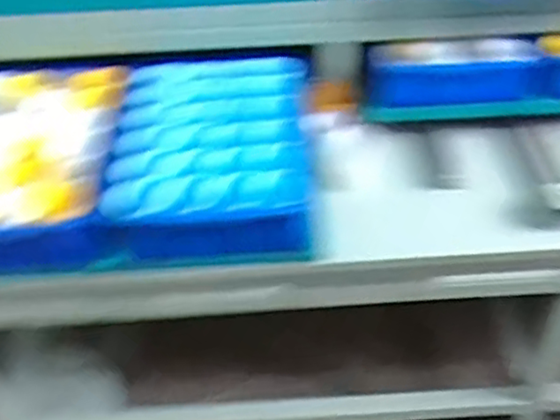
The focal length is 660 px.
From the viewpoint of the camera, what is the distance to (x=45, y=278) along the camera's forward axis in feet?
3.221

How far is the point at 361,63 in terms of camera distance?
1.192 m

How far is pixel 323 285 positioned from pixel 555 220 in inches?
16.01

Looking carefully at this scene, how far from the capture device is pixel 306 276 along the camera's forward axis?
3.133 feet

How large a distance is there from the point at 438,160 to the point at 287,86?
0.296 m

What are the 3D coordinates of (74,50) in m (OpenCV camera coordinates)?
(-0.422, -0.327, 1.370)

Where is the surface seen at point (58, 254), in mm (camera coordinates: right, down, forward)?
(-314, 63, 947)

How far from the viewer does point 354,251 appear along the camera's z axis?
1149mm

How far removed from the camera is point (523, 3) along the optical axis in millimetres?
1194

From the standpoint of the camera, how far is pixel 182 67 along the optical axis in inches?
46.35

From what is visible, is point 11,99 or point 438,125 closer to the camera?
point 11,99

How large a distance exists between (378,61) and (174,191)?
0.477 metres

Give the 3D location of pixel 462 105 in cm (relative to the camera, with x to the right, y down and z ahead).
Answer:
(34.3, -19.7, 122.2)

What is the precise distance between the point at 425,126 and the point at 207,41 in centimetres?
48.2

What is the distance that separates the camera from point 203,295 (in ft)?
3.294

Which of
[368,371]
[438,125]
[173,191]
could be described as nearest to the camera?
[173,191]

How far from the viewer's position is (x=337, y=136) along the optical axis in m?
1.134

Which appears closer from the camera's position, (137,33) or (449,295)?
(449,295)

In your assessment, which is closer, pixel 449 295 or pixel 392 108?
pixel 449 295

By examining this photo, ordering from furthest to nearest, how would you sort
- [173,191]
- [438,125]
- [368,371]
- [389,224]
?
[368,371], [438,125], [389,224], [173,191]

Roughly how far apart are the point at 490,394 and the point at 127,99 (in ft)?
2.831

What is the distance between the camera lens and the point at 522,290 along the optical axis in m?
1.006

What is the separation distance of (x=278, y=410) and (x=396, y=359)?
0.367 meters
